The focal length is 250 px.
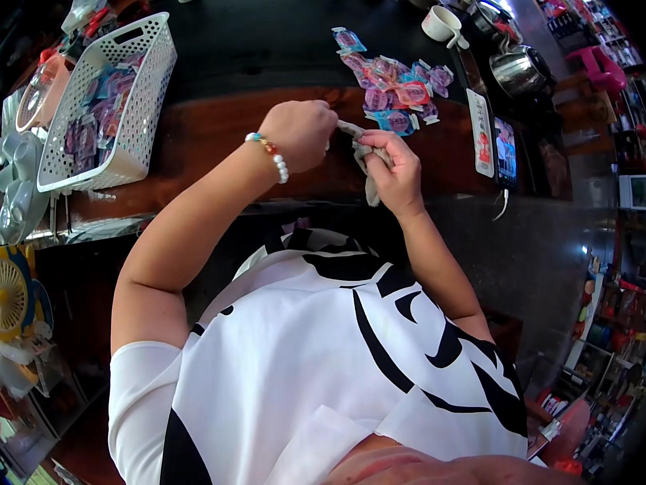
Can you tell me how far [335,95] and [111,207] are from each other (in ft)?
1.38

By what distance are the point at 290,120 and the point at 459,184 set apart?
320 mm

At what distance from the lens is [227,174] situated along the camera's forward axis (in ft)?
0.73

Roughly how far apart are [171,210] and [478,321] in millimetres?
423

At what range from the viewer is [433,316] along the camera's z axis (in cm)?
23.0

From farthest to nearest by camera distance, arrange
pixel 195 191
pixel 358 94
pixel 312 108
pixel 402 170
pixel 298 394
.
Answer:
1. pixel 358 94
2. pixel 402 170
3. pixel 312 108
4. pixel 195 191
5. pixel 298 394

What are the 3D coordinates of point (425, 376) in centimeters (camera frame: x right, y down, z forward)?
(8.9, 11.4, 17.8)

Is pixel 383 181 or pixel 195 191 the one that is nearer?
pixel 195 191

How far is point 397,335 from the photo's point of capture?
0.21 meters

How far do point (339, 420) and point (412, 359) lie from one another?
0.09 metres

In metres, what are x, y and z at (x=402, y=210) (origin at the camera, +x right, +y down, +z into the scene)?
(0.109, -0.044, 0.326)

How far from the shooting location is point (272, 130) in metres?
0.24

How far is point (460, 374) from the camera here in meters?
0.18

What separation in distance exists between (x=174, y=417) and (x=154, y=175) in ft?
1.16

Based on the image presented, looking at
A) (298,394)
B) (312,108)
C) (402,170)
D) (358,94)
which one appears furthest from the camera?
(358,94)

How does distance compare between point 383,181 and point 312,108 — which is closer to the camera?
point 312,108

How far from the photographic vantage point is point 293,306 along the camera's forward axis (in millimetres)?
221

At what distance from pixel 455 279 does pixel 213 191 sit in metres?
0.34

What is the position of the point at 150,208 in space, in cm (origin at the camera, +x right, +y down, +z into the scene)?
(-27.1, -5.6, 32.0)

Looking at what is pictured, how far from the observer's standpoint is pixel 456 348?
20.3 cm

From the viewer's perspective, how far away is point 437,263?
0.33 m

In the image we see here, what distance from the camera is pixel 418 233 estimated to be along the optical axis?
33.5 cm

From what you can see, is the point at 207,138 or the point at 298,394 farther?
the point at 207,138
